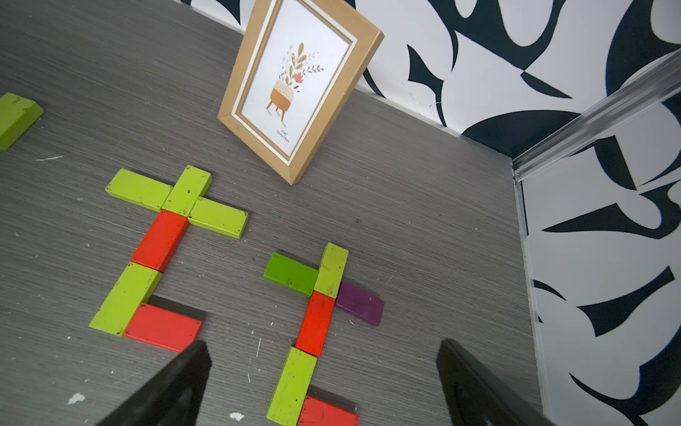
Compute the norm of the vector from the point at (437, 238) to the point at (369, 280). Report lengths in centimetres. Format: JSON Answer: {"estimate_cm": 13.6}
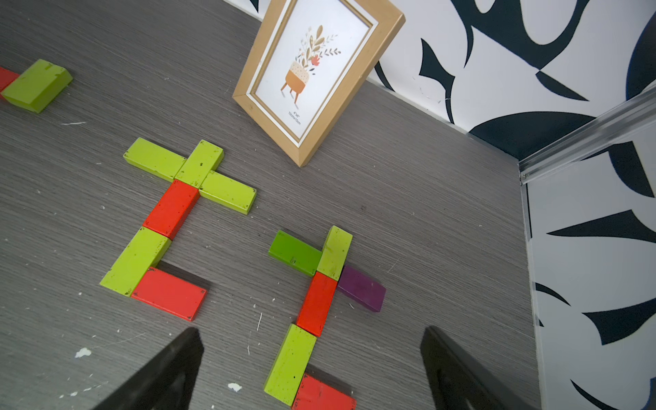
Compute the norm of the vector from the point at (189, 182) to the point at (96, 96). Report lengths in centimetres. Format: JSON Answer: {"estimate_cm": 18.4}
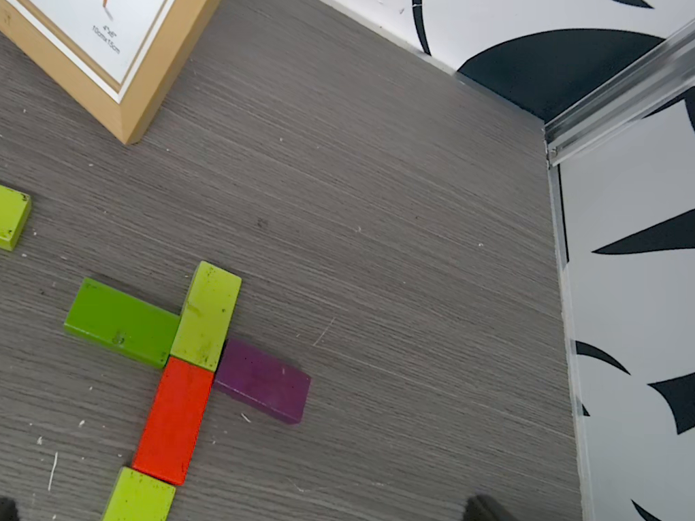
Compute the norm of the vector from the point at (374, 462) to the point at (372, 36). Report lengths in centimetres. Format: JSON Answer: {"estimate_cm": 37.0}
